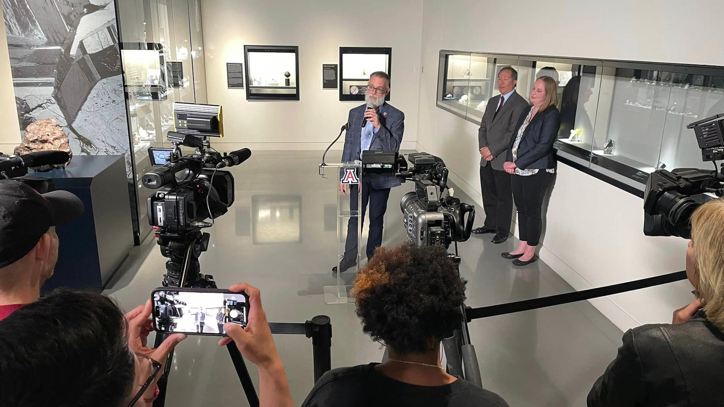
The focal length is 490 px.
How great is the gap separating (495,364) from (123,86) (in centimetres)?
375

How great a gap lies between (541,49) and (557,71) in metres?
0.35

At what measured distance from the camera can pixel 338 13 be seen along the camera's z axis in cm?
871

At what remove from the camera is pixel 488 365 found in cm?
291

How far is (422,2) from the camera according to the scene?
8883 millimetres

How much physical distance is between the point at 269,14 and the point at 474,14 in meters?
3.97

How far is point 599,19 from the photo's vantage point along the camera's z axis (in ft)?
11.9

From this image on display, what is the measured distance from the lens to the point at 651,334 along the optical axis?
1.20 meters

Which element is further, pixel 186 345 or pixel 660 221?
pixel 186 345

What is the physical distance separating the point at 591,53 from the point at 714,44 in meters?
1.15

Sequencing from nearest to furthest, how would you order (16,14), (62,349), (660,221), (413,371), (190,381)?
1. (62,349)
2. (413,371)
3. (660,221)
4. (190,381)
5. (16,14)

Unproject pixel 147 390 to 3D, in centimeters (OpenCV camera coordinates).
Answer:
(-41, 36, 93)

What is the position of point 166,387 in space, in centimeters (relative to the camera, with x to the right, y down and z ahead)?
(-103, 97, 260)

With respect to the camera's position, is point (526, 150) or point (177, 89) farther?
point (177, 89)

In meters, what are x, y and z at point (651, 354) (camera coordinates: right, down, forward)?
(0.70, 0.37, 1.19)

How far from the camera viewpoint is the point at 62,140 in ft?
13.1

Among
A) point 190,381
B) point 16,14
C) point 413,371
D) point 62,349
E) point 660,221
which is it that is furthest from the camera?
point 16,14

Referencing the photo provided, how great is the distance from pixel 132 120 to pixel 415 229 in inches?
127

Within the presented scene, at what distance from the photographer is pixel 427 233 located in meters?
2.53

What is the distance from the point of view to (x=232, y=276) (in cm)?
405

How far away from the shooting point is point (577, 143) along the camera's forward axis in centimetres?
414

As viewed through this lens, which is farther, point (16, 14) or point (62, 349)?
point (16, 14)

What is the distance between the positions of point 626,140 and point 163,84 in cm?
492
